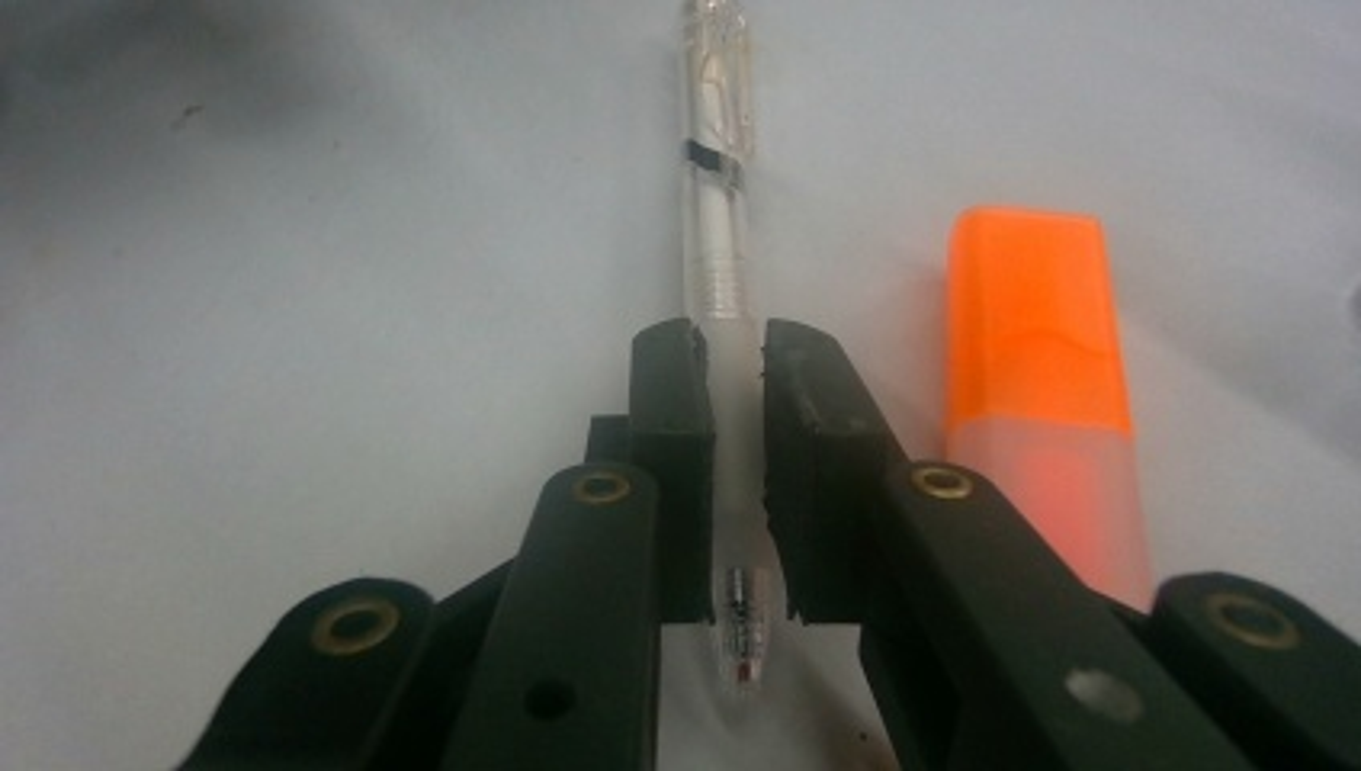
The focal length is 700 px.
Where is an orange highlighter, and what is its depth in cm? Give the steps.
Pixel: (1038, 409)
Edges: (947, 423), (1125, 401)
Size in the image = √((1125 − 947)² + (423 − 401)²) = 179 px
Real size ≈ 2.5 cm
Distance from the camera = focal length × real size / size in the image = 700 × 2.5 / 179 = 9.8 cm
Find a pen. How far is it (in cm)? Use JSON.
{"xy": [720, 120], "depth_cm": 14.0}
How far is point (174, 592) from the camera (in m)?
0.104
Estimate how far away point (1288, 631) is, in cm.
5.7
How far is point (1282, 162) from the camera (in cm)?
13.9
